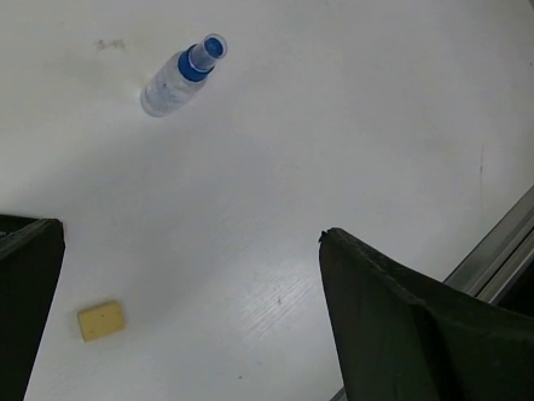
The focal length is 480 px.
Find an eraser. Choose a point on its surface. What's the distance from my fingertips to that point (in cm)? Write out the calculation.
Where the fingertips would meet: at (188, 233), depth ≈ 14.9 cm
Eraser: at (102, 320), depth ≈ 36.8 cm
Forward = object depth − fingertip depth = 36.8 − 14.9 = 21.9 cm
Right of the fingertips ≈ -7.6 cm
Down from the fingertips ≈ 9.2 cm
Total distance = √(forward² + right² + down²) = √(21.9² + (-7.6)² + 9.2²) = 24.9 cm
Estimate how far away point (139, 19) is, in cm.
42.1
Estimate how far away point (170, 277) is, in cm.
40.4
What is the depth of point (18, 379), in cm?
11.8
